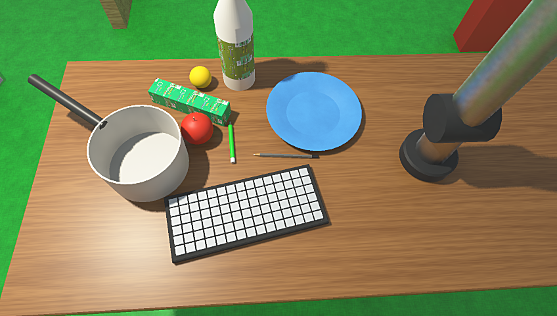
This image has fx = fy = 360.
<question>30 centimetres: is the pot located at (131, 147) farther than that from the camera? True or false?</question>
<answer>true</answer>
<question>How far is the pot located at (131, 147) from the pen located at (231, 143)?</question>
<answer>roughly 21.4 centimetres</answer>
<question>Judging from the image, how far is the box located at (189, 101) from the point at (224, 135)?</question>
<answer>It comes to 10.7 centimetres.</answer>
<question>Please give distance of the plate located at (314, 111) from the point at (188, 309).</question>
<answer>Around 101.3 centimetres, point to point.</answer>
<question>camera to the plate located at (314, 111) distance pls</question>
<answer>About 81.7 centimetres from the camera.</answer>
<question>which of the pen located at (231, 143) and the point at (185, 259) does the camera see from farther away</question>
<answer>the pen located at (231, 143)</answer>
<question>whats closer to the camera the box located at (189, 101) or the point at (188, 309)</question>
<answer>The box located at (189, 101), by the look of it.</answer>
